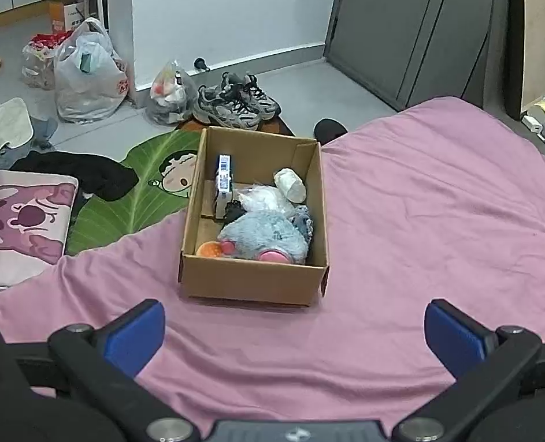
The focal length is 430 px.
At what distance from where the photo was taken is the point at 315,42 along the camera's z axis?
1.794 meters

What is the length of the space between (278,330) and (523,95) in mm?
854

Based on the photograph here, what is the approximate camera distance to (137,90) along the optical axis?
1.408 metres

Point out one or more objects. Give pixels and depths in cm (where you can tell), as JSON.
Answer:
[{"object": "grey-blue plush toy", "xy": [265, 236], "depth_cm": 45.9}, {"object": "cardboard box", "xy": [252, 283], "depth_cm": 45.4}, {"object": "small blue-and-white carton", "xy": [223, 179], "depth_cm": 53.8}, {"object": "crinkled clear plastic bag", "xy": [258, 197]}]

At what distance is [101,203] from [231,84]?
60.8cm

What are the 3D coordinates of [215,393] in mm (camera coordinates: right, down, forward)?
(-60, 179, 418)

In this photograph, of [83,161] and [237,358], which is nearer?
[237,358]

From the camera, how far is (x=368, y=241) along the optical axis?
578mm

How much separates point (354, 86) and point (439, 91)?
0.399 metres

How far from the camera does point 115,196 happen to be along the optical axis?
1162mm

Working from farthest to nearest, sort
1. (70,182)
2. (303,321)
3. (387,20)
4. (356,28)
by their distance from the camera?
(356,28)
(387,20)
(70,182)
(303,321)

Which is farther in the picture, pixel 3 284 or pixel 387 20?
pixel 387 20

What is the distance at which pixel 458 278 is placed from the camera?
542 mm

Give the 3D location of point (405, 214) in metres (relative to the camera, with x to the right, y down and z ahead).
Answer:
(0.195, -0.008, 0.613)

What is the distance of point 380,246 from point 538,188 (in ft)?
1.224

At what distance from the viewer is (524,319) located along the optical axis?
493 mm

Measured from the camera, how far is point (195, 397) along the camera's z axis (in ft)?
1.343

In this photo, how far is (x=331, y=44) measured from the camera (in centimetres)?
181.8
